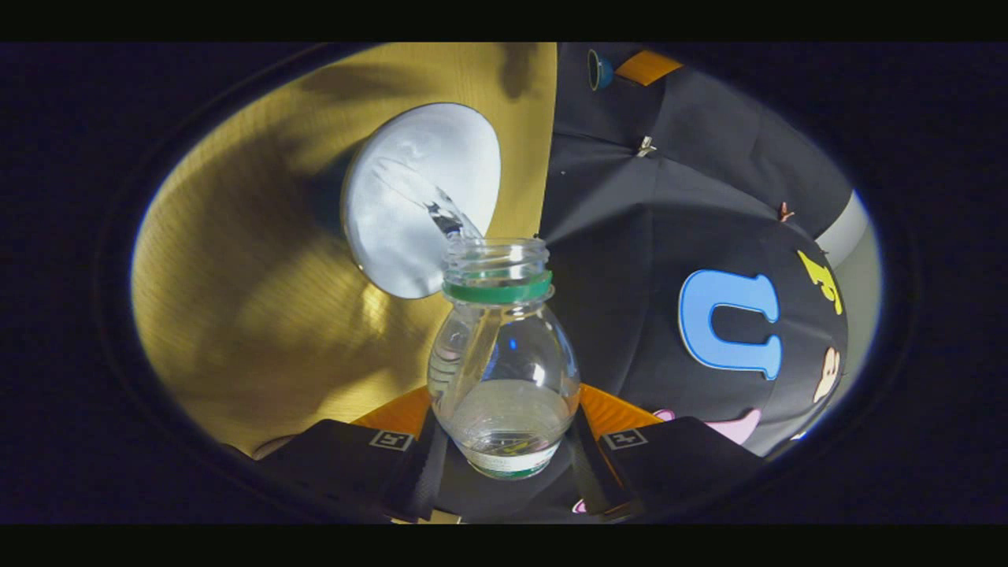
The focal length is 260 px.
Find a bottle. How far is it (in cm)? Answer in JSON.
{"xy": [502, 371], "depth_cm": 9.0}
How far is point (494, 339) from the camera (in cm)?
8.9
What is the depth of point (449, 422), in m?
0.097
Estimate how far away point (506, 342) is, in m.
0.089
